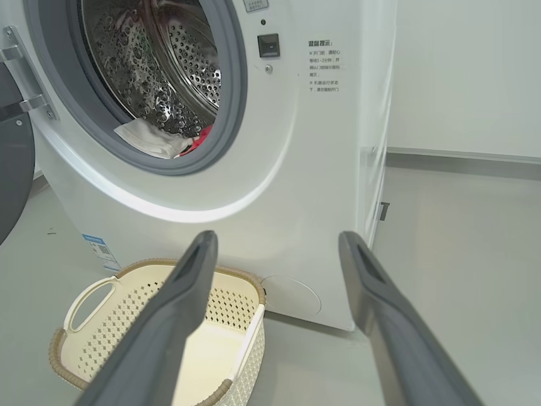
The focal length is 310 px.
Is the spot at pixel (x=237, y=379) less than 56 cm from the camera?
(1) No (2) Yes
Answer: (2) Yes
Judge whether the spot at pixel (x=337, y=396) lies more than 20 cm away from the camera.
(1) Yes (2) No
Answer: (1) Yes
Compared with the spot at pixel (x=292, y=300), is the spot at pixel (x=245, y=217) farther from the camera?
(1) Yes (2) No
Answer: (2) No
Please tell me the depth of the spot at pixel (x=512, y=47) as seen from the camera.
(1) 267.6 cm (2) 169.9 cm (3) 107.9 cm (4) 68.5 cm
Answer: (4) 68.5 cm
In this image, which is closer: the spot at pixel (x=64, y=142) or the spot at pixel (x=425, y=135)?
(1) the spot at pixel (x=64, y=142) (2) the spot at pixel (x=425, y=135)
Answer: (1) the spot at pixel (x=64, y=142)
What's the straight distance from the spot at pixel (x=425, y=135) over to the spot at pixel (x=237, y=379)?
(1) 50.0 cm (2) 78.3 cm
Answer: (2) 78.3 cm
